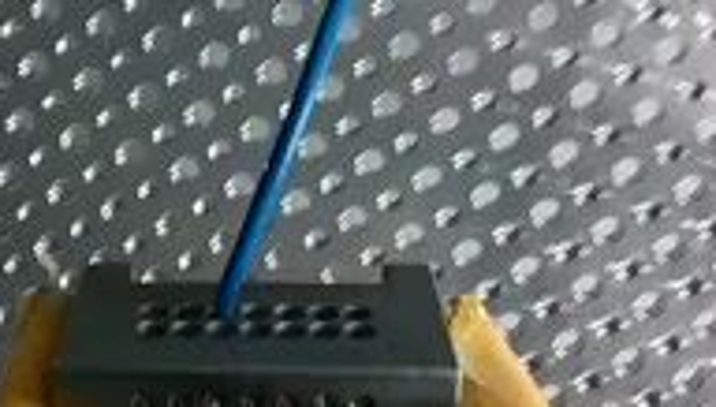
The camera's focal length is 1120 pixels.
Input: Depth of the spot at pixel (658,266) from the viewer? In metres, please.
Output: Roughly 0.380 m.
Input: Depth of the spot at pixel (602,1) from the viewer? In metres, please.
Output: Roughly 0.364 m.
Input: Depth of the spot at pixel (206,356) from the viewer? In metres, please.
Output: Roughly 0.117 m.
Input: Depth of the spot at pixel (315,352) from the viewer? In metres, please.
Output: Roughly 0.117 m.
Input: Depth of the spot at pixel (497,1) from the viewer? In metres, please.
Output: Roughly 0.365 m.
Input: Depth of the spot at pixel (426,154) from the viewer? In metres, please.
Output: Roughly 0.375 m.
